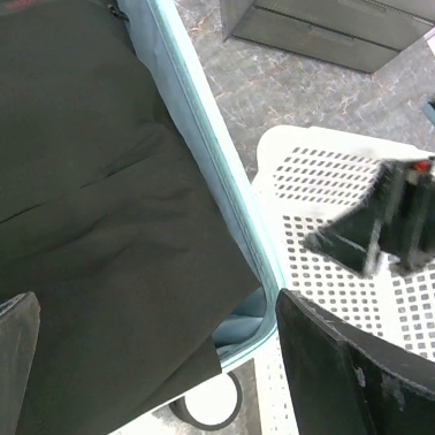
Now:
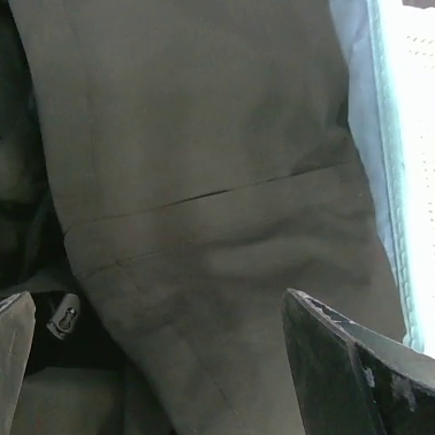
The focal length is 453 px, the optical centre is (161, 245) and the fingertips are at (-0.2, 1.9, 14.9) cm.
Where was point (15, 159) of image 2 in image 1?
out of view
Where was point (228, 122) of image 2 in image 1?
[26, 147]
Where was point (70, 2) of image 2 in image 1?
out of view
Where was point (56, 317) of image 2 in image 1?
out of view
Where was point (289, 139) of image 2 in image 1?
[98, 146]
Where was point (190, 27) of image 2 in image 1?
out of view
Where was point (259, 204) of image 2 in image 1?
[76, 208]
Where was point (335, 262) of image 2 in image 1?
[156, 240]
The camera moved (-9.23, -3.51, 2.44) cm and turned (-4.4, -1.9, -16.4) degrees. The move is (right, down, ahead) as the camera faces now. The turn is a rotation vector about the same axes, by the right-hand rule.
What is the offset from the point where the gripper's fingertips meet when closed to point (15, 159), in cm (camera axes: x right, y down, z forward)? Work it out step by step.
Same point in image 1: out of view, so can't triangulate
Estimated depth: about 22.1 cm
Right of the camera = (x - centre x) * depth / focal length = (15 - 161) * 22.1 / 453 = -7.1 cm
Down from the camera = (y - centre y) * depth / focal length = (159 - 245) * 22.1 / 453 = -4.2 cm
Offset = (right, down, depth) - fingertips = (-7.1, -4.2, 22.1) - (-0.2, 1.9, 14.9) = (-6.9, -6.1, 7.2) cm
Between the fingers? no
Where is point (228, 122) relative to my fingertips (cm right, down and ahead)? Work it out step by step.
Same point in image 1: (26, 147)
Lens distortion: small
Without the rotation = (26, 147) rotated by (4.4, 1.9, 16.4) degrees = (78, 78)
Shift in x = 78 - 228 = -150 px
Pixels from centre = 78 - 161 = -83 px
Depth = (focal length * move right - pixels from centre * move ahead) / shift = (453 * (-9.23) - (-83) * 2.44) / (-150) = (-4181.19 - (-202.52)) / (-150) = -3978.67 / (-150) = 26.5 cm
Right of the camera = (x - centre x) * depth / focal length = (228 - 161) * 26.5 / 453 = 3.9 cm
Down from the camera = (y - centre y) * depth / focal length = (122 - 245) * 26.5 / 453 = -7.2 cm
Offset = (right, down, depth) - fingertips = (3.9, -7.2, 26.5) - (-0.2, 1.9, 14.9) = (4.1, -9.1, 11.6) cm
Between the fingers? no
